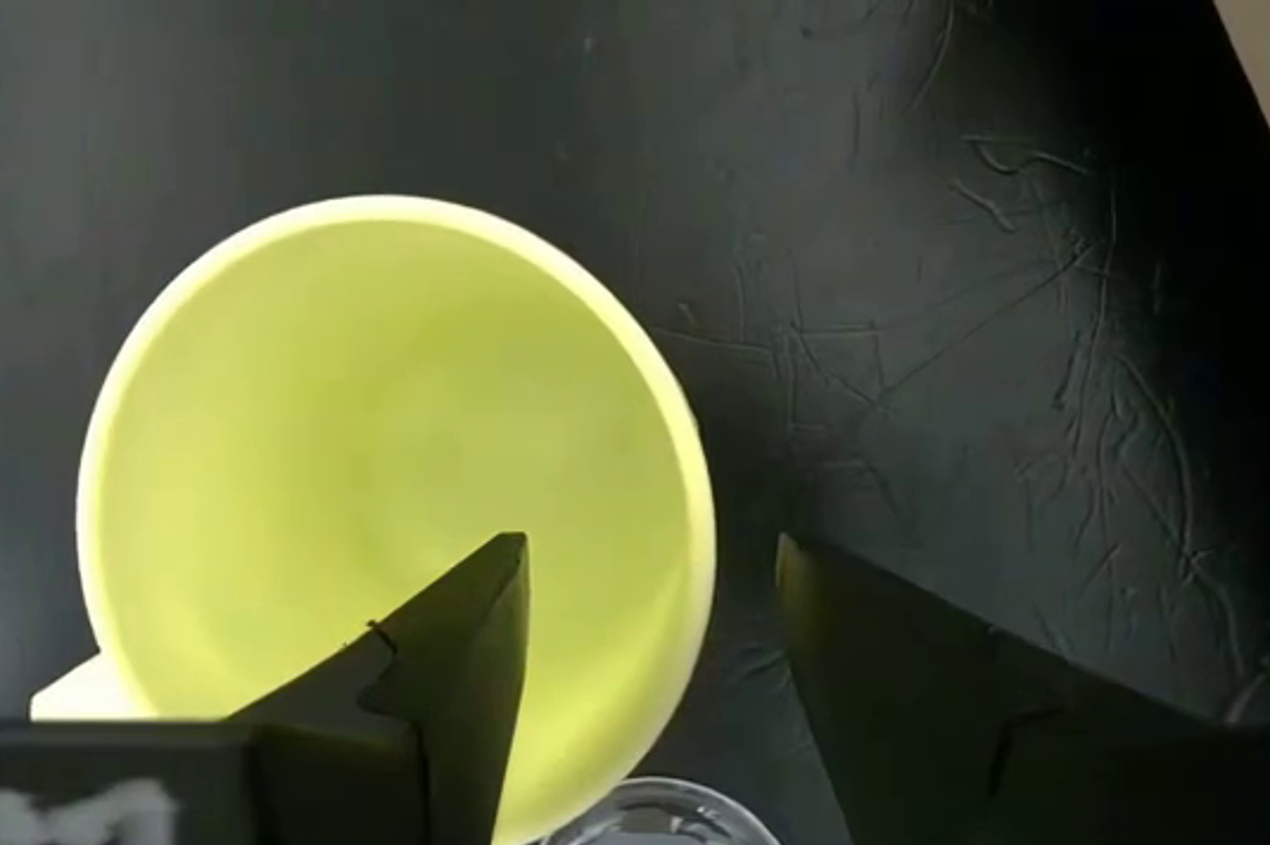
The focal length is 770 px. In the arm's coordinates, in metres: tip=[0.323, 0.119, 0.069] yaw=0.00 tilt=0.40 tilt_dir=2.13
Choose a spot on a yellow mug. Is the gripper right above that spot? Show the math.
Yellow mug: at (392, 390)
Where the gripper would land: (697, 503)
Offset right in the picture ≈ -0.055 m
Offset up in the picture ≈ 0.025 m
Picture right, in the arm's axes = (cos(yaw), sin(yaw)) = (cos(0.00), sin(0.00)) = (1.000, 0.000)
Picture up, in the arm's axes = (-sin(yaw), cos(yaw)) = (0.000, 1.000)
Move = offset right * picture right + offset up * picture up = -0.055 * (1.000, 0.000) + 0.025 * (0.000, 1.000) = (-0.055, 0.025) m
Target = tip + move = (0.323, 0.119) + (-0.055, 0.025) = (0.268, 0.144) m
Length of the move = sqrt((-0.055)^2 + 0.025^2) = 0.060 m
Lined up (within 0.02 m)? 0.060 >= 0.02, so no
